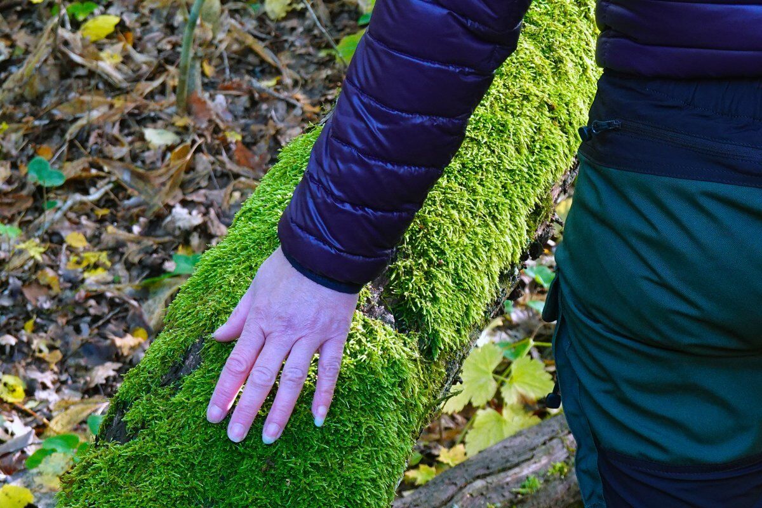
Input: Range to the jacket cuff in m? Tell me briefly.
Output: The range from the camera to the jacket cuff is 0.899 meters.
